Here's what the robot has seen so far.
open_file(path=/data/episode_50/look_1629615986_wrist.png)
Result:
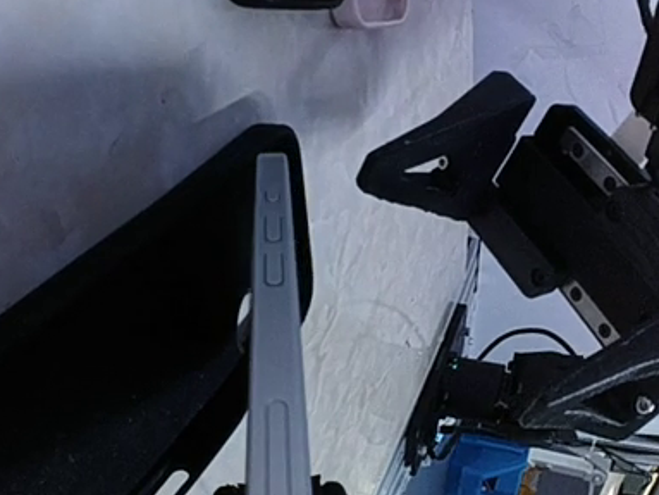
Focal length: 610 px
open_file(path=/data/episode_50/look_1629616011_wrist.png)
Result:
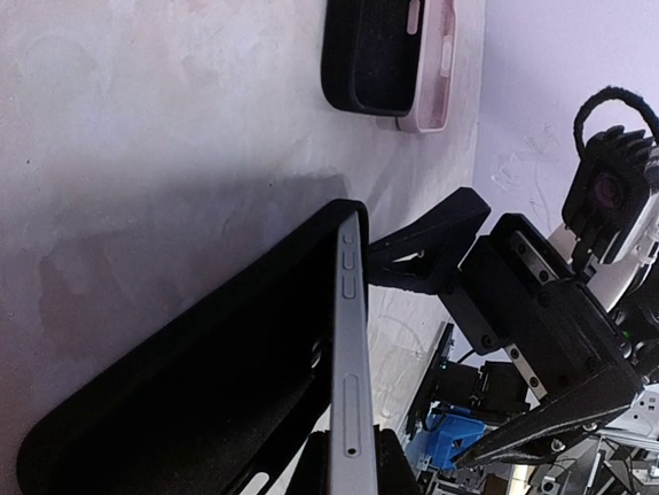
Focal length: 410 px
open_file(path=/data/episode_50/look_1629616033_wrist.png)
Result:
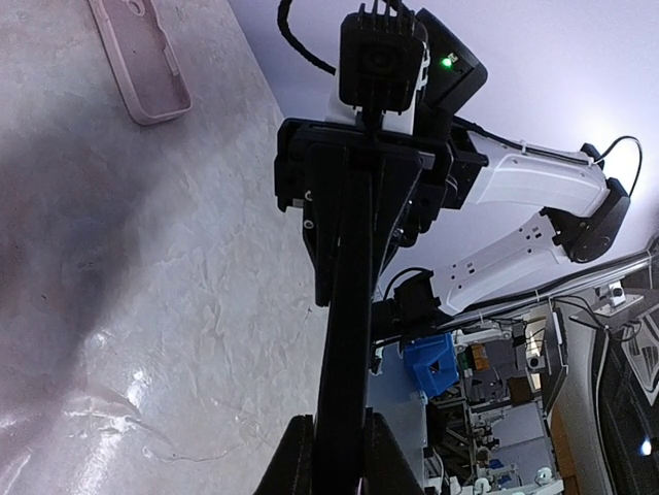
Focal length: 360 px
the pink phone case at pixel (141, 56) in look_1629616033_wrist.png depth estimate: 24.0 centimetres
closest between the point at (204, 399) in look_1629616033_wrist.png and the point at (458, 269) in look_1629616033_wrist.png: The point at (204, 399) in look_1629616033_wrist.png
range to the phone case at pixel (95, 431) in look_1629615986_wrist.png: 13.2 centimetres
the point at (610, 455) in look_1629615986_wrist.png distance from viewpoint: 81.3 centimetres
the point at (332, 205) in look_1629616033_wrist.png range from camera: 17.2 centimetres
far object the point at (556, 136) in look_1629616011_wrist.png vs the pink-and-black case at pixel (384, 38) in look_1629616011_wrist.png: The point at (556, 136) in look_1629616011_wrist.png
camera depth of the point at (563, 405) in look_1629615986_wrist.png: 16.3 centimetres
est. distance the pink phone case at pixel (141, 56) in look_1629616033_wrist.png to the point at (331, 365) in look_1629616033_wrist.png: 28.4 centimetres
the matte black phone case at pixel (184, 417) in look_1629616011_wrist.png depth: 9.4 centimetres
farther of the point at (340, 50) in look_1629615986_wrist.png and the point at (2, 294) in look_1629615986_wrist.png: The point at (340, 50) in look_1629615986_wrist.png
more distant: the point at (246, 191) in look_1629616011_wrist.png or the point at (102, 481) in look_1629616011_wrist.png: The point at (246, 191) in look_1629616011_wrist.png
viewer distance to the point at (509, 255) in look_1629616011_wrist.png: 20.6 centimetres
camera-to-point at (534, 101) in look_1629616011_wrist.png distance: 51.6 centimetres
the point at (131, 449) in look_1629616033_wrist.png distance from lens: 15.6 centimetres
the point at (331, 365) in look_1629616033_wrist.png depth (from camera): 9.0 centimetres
